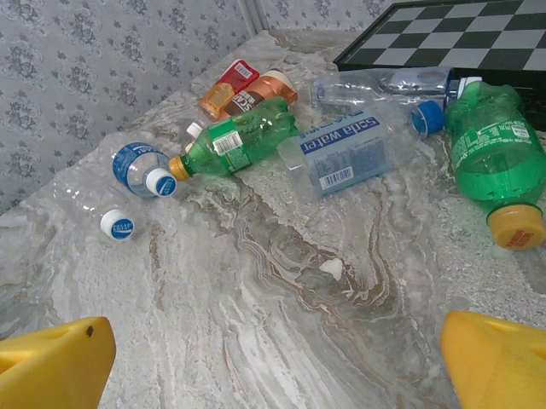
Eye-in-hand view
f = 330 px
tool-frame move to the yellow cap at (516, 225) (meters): right: 0.158, then down: 0.032, then forward: 0.120
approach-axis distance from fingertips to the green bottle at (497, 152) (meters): 0.163
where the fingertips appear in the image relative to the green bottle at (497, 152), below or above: below
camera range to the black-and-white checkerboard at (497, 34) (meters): 0.371
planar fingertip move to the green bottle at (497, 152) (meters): right: 0.162, then up: 0.004
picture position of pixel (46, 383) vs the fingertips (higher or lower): lower
